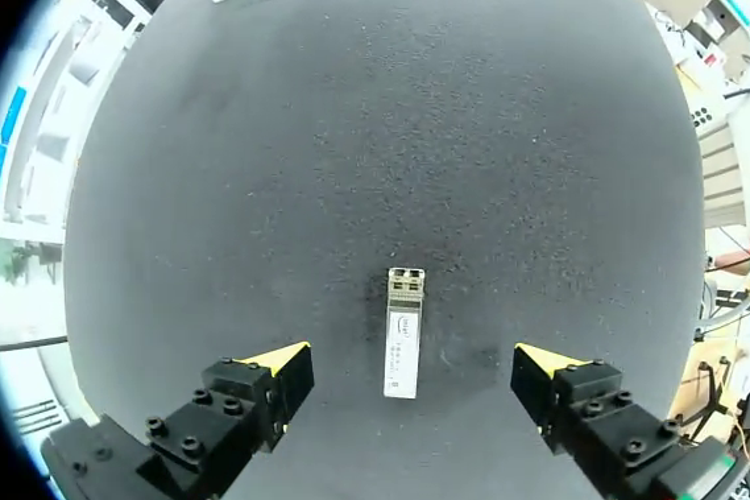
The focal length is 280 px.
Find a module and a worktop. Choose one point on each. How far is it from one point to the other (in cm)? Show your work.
Module: at (402, 333), depth: about 10.6 cm
Worktop: at (504, 161), depth: about 11.7 cm
Difference in the image plane: about 8.6 cm
Depth difference = 11.7 - 10.6 = 1.1 cm
Total distance = sqrt(difference in the image plane^2 + depth difference^2) = sqrt(8.6^2 + 1.1^2) = 8.7 cm
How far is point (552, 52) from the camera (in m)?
0.121
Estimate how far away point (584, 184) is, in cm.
11.4
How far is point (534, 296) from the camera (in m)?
0.111
